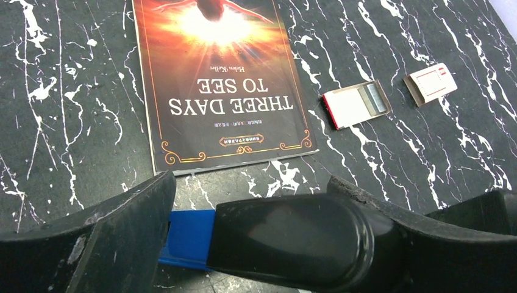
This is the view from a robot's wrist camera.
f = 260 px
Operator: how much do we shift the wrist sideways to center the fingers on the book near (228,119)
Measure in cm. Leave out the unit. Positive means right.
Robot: -1.8
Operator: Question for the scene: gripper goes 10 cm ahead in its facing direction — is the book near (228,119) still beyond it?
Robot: no
